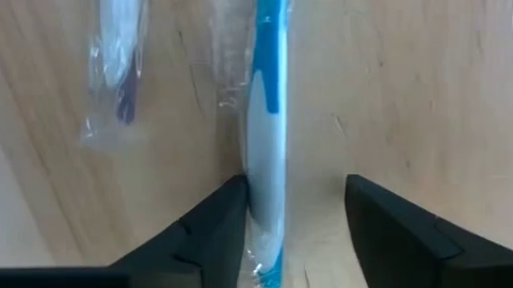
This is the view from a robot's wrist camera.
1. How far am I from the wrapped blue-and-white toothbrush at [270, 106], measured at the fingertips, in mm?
34 millimeters
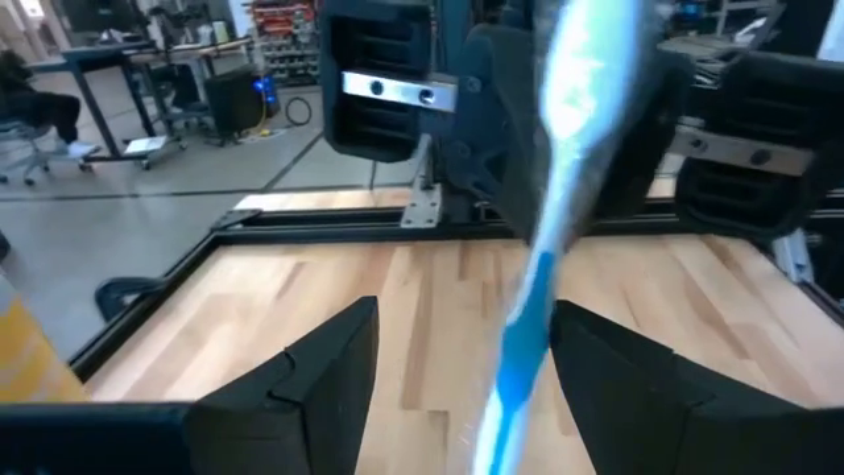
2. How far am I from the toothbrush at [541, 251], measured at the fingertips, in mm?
28 millimeters
